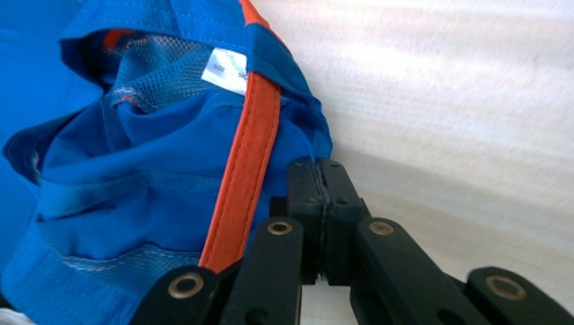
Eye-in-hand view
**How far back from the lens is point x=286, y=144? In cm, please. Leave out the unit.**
11.6

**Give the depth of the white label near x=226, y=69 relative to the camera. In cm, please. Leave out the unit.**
14.3

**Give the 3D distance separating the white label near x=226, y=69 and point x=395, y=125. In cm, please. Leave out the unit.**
8.3

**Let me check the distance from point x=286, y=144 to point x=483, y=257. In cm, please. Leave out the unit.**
8.4

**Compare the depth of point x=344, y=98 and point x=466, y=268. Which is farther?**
point x=344, y=98

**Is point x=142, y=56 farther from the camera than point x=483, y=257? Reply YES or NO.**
YES

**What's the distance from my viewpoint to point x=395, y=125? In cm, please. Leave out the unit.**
12.3

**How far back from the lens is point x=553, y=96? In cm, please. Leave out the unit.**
10.5

